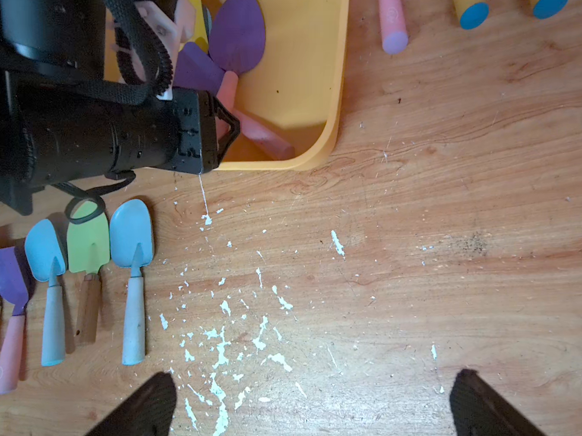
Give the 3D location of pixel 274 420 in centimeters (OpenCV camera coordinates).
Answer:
(-1.8, 21.5, 33.1)

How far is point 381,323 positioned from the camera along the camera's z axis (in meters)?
0.30

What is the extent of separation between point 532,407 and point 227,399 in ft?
1.04

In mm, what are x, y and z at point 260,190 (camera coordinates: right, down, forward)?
(-36, -32, 365)

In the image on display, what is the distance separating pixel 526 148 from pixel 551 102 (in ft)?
0.15

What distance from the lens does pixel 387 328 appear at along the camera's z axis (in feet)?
0.96

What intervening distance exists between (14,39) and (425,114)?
0.31m

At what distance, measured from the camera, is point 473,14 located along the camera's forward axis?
0.863 ft

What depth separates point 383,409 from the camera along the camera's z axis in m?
0.29

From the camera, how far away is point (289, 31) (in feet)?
1.19

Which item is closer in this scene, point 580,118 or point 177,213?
point 580,118

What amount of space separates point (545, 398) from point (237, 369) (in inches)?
12.28

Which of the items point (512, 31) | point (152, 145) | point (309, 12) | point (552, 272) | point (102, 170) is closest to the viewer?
point (102, 170)

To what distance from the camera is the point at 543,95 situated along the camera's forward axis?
10.29 inches

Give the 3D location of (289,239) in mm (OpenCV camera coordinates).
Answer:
(0, 23, 345)

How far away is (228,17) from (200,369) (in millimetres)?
422

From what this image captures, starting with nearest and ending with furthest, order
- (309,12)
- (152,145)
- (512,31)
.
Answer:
(152,145), (512,31), (309,12)

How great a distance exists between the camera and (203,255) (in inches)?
15.32

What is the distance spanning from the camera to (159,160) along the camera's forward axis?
0.24 metres

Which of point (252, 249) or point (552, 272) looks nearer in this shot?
point (552, 272)

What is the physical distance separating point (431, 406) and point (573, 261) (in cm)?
18.2

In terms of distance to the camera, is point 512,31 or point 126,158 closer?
point 126,158

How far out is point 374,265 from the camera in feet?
1.00
